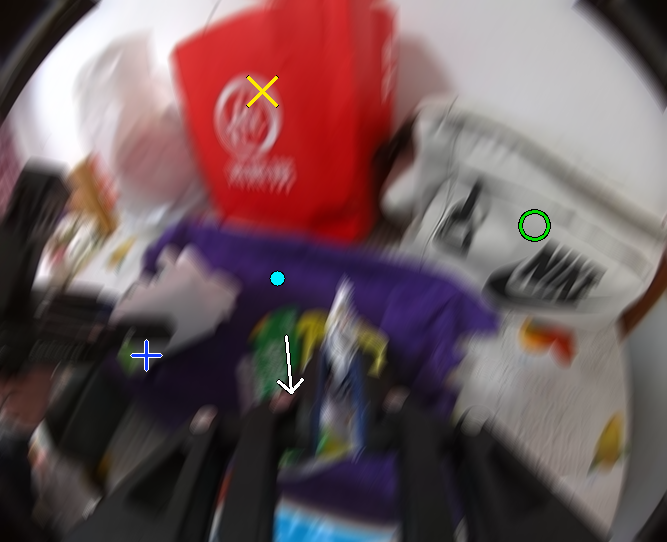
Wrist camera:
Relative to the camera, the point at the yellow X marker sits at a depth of 17.6 cm.
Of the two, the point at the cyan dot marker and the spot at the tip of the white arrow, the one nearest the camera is the spot at the tip of the white arrow.
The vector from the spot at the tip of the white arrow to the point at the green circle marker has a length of 20.6 cm.
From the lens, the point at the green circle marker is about 15.8 cm away.
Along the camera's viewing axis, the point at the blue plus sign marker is 16.1 cm out.
